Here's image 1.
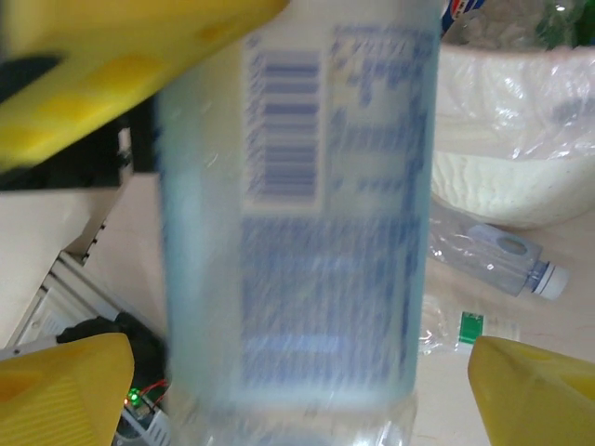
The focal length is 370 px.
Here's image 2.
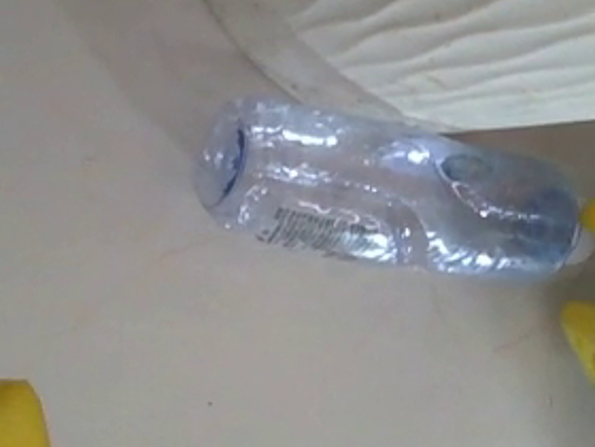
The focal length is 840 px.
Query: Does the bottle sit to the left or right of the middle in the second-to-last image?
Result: Right.
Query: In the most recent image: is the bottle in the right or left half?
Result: Right.
